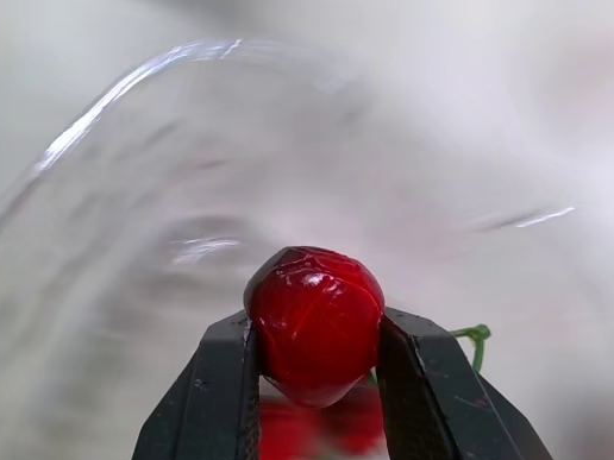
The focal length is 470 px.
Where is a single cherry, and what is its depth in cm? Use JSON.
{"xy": [313, 312], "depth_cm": 8.2}
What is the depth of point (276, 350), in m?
0.08
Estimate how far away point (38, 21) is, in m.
0.18
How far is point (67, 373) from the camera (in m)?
0.15
